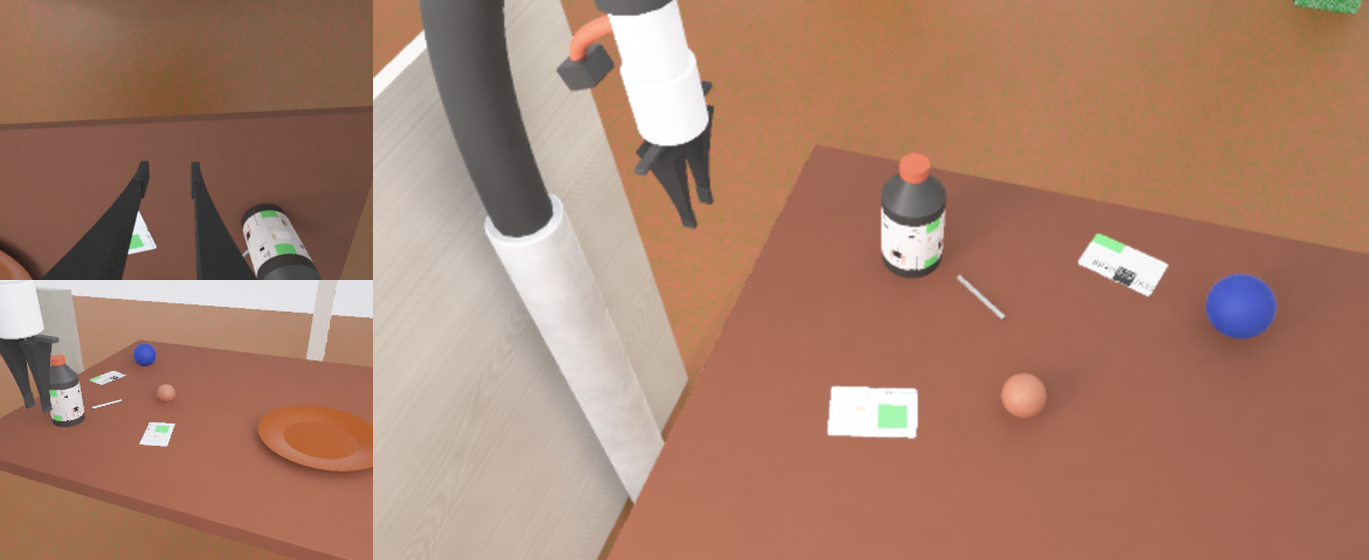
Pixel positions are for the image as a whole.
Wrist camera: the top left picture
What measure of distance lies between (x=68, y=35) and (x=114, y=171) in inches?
32.91

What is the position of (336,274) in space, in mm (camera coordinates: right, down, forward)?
(262, 234, 403)

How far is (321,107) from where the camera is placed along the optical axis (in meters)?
1.023

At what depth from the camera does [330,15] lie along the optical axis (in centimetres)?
87.1

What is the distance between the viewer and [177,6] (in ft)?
2.802

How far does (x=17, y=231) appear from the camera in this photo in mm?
363

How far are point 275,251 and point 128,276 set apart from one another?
276 millimetres

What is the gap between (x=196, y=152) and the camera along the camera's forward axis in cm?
30.3

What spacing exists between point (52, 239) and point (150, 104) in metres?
0.726

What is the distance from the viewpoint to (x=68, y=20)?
87.2 centimetres

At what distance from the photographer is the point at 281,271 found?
0.816 feet

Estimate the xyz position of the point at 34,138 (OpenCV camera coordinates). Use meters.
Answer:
(-0.203, -0.002, 0.294)

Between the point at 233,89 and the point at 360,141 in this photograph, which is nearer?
the point at 360,141

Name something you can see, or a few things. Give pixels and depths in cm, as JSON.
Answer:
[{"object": "card", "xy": [141, 237], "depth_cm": 36.6}, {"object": "bottle", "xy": [277, 249], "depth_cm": 26.8}]

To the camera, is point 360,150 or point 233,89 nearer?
point 360,150

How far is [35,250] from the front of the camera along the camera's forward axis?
38.2cm

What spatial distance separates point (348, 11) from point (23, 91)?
1.385 metres

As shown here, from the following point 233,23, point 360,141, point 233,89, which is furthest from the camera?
point 233,89
